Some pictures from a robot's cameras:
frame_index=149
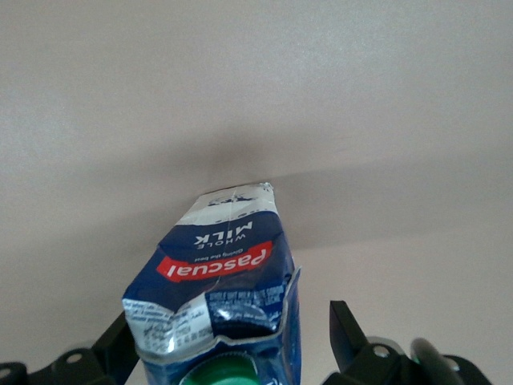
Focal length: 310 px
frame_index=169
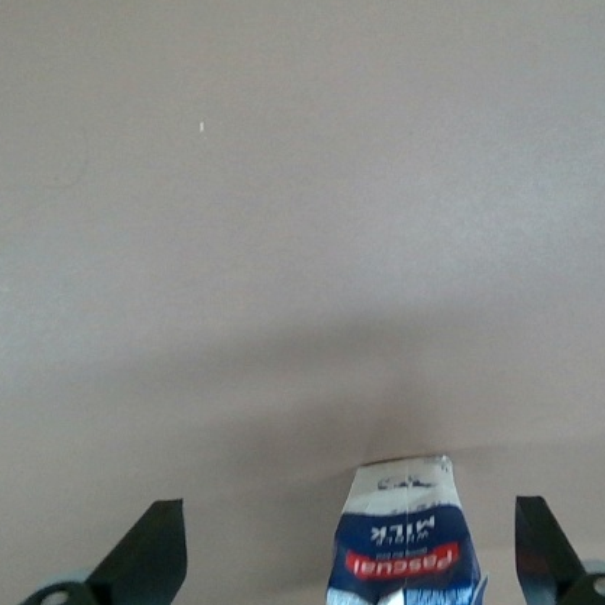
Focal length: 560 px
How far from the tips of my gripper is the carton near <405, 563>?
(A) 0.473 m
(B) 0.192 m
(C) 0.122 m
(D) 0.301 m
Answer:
(C) 0.122 m
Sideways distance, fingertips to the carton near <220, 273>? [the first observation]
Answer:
left by 0.005 m
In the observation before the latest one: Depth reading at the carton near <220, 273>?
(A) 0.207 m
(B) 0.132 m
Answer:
(B) 0.132 m
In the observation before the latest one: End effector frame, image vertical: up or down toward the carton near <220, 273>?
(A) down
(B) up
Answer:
(B) up
